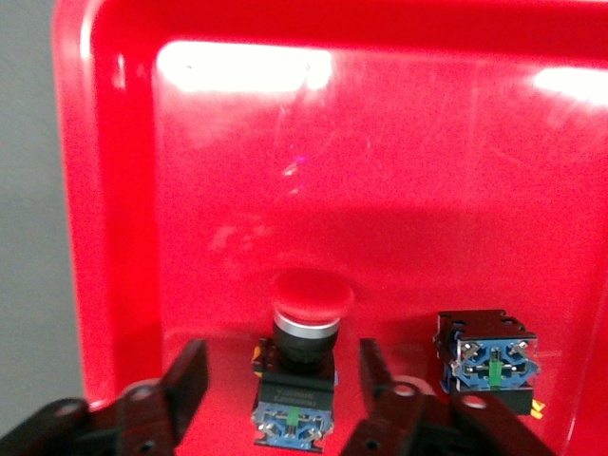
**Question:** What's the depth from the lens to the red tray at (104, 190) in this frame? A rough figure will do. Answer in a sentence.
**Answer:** It's 15 centimetres away.

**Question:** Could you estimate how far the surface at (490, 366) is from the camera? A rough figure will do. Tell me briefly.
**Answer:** Roughly 16 centimetres from the viewpoint.

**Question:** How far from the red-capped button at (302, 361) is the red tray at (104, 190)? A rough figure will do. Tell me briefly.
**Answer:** About 11 centimetres, straight-line.

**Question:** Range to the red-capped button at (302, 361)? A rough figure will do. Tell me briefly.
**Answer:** Roughly 16 centimetres.

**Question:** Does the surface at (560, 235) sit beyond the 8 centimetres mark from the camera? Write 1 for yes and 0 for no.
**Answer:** 1

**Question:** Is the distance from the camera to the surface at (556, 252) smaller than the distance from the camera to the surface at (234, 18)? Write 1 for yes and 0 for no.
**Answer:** 0

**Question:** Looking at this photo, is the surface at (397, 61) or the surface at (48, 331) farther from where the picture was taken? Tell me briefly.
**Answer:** Probably the surface at (48, 331).

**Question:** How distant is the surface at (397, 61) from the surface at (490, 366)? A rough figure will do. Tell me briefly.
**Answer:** ~13 centimetres

